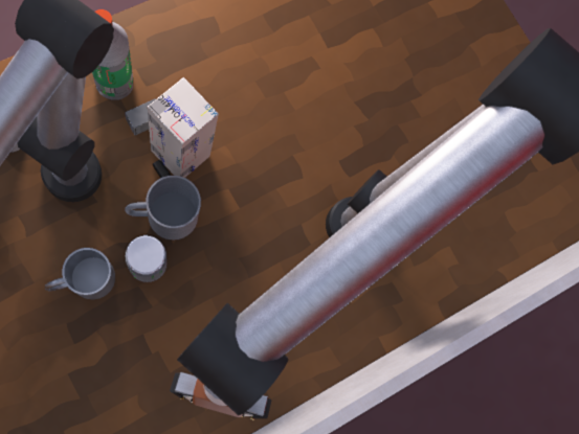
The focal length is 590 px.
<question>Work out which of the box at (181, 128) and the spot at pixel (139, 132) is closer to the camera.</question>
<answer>the box at (181, 128)</answer>
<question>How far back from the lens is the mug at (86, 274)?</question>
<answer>~979 mm</answer>
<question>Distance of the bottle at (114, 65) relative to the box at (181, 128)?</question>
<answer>~182 mm</answer>
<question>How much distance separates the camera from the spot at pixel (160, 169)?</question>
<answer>~1039 mm</answer>
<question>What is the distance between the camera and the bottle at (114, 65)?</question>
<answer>~944 mm</answer>
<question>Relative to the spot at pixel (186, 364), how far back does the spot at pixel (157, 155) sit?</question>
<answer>~507 mm</answer>
